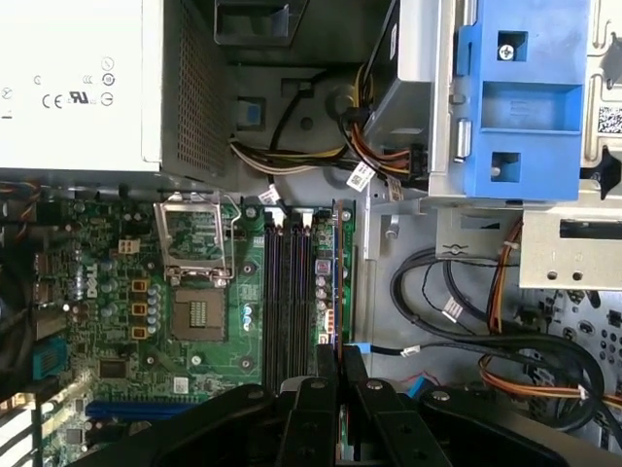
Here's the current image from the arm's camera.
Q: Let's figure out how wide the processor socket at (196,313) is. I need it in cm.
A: 3.9 centimetres.
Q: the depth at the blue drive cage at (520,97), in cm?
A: 14.4 centimetres.
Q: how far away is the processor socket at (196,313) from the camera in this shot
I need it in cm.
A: 29.9 centimetres.
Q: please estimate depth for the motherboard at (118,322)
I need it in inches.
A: 11.8 inches.
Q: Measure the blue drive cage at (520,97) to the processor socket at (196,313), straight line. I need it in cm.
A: 25.5 centimetres.
